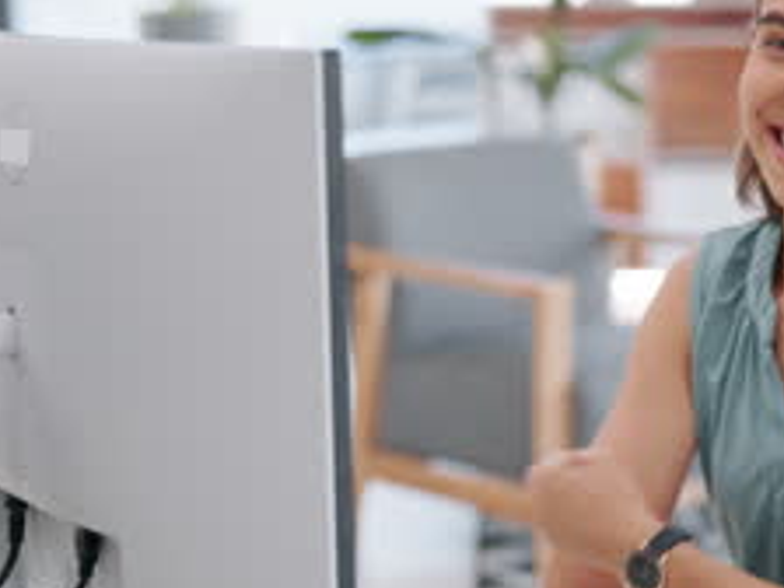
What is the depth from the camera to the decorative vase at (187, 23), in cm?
669.9
